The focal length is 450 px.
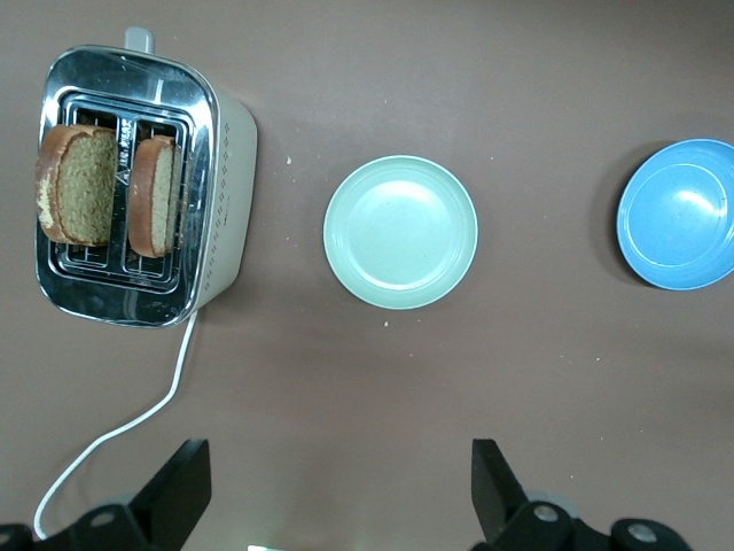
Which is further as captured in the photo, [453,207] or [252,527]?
[252,527]

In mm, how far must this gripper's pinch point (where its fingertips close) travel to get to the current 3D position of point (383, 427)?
512

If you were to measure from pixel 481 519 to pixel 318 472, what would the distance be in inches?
22.89

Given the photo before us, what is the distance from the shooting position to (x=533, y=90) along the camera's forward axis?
56.8cm

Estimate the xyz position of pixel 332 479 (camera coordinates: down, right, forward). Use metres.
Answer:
(0.299, -0.058, 0.665)

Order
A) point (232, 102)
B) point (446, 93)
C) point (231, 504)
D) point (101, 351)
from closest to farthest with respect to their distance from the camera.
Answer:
point (232, 102) → point (446, 93) → point (101, 351) → point (231, 504)

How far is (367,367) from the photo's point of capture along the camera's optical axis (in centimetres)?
63.3

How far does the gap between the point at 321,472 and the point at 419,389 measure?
0.637 ft

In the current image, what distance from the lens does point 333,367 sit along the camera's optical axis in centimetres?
63.1

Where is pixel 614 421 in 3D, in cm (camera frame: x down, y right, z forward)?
(21.3, 36.6, 66.4)

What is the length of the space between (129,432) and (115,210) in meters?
0.387

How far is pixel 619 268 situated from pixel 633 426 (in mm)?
248

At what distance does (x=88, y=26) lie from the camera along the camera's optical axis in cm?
53.4

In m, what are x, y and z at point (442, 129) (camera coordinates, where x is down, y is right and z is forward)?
(-0.195, 0.092, 0.573)

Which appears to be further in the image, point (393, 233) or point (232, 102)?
point (393, 233)

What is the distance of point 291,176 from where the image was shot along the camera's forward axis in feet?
1.895

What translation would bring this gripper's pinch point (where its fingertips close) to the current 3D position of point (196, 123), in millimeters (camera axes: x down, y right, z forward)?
(-201, -144, 227)

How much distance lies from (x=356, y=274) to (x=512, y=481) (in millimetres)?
481

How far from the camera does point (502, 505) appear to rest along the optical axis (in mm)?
114

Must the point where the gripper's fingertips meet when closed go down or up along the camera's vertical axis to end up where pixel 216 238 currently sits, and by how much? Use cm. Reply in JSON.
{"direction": "up", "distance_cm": 10.5}

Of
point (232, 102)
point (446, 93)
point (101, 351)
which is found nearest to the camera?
point (232, 102)

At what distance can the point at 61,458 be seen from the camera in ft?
2.112

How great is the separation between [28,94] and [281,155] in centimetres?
31.9

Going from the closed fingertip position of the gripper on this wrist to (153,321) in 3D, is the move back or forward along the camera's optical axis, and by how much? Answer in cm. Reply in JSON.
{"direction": "forward", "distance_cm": 26.2}

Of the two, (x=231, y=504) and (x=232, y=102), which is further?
(x=231, y=504)

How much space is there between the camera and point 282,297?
0.609 metres

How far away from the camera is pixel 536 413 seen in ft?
2.154
